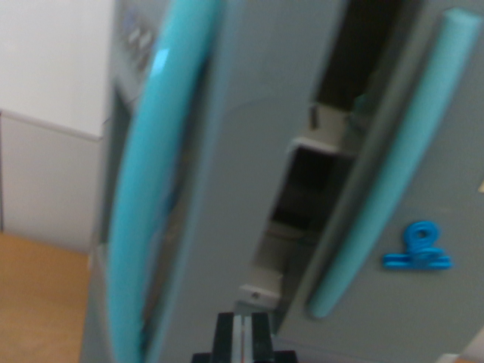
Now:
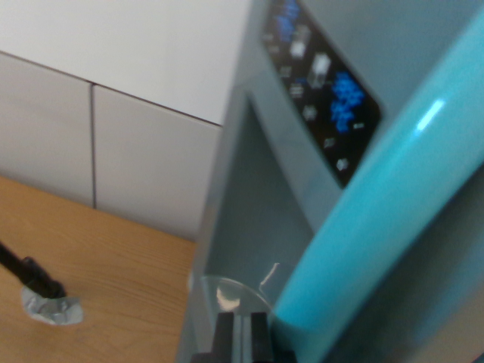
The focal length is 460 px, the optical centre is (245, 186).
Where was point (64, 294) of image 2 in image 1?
out of view
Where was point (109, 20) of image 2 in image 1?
[12, 54]
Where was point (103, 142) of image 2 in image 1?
[8, 166]
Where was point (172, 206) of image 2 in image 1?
[78, 224]
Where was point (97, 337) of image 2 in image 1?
[5, 343]
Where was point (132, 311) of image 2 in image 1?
[40, 319]
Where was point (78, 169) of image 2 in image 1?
out of view
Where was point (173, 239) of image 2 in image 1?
[80, 256]
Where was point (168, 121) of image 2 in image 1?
[70, 142]
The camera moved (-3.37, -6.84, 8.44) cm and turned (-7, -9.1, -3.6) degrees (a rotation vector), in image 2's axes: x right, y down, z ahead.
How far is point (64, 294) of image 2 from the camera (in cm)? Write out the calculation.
Match in image 1: out of view, so can't triangulate
Estimated depth ≈ 52.6 cm
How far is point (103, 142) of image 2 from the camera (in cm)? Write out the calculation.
Match in image 1: (8, 166)
Lens distortion: small
Corrected for the turn = (8, 166) rotated by (7, 9.1, 3.6) degrees = (95, 100)
Shift in y = 100 - 142 = -42 px
Pixels from centre = 100 - 186 = -86 px
Depth = (focal length × move down - pixels from centre × move ahead) / shift = (460 × (-6.84) - (-86) × 8.44) / (-42) = (-3146.4 - (-725.84)) / (-42) = -2420.56 / (-42) = 57.6 cm
